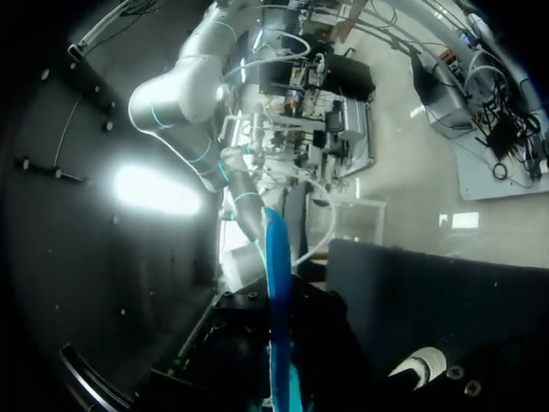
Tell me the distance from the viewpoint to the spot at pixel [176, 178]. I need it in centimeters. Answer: 333.7 centimeters
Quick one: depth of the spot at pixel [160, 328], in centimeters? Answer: 262.5 centimeters
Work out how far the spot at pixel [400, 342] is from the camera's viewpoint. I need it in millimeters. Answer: 205 millimeters
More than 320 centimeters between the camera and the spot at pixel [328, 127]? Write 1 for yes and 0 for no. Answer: 0
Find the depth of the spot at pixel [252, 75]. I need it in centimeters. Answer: 505.7 centimeters
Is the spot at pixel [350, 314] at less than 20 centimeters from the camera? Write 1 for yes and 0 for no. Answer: 0
